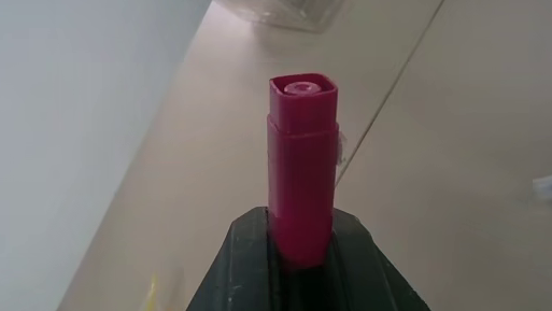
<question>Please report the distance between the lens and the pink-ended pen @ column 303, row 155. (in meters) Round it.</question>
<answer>0.07m</answer>
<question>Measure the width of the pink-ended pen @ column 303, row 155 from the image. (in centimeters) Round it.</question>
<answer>1cm</answer>
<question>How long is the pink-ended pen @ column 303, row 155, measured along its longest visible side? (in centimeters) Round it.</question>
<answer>3cm</answer>
